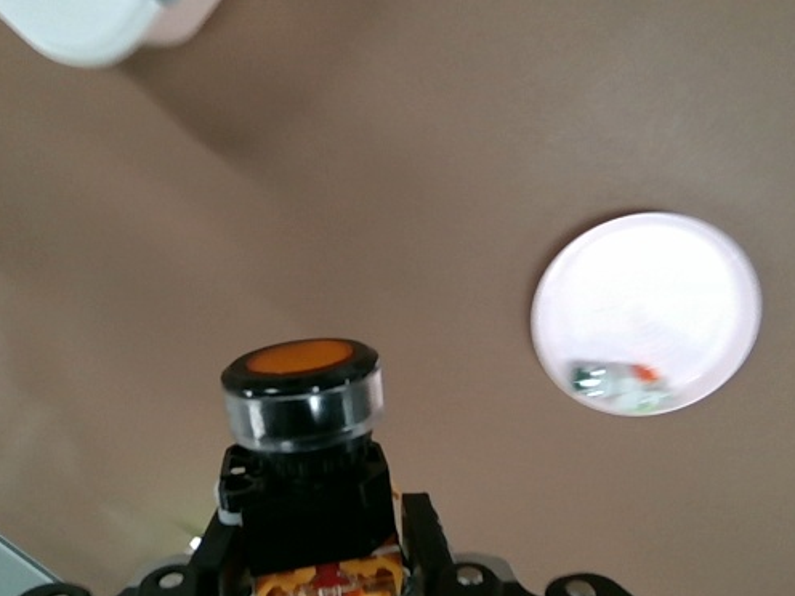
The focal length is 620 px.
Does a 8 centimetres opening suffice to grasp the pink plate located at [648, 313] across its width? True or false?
false

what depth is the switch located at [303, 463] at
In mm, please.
126

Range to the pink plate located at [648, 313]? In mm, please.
549

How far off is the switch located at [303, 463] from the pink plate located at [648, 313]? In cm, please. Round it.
50

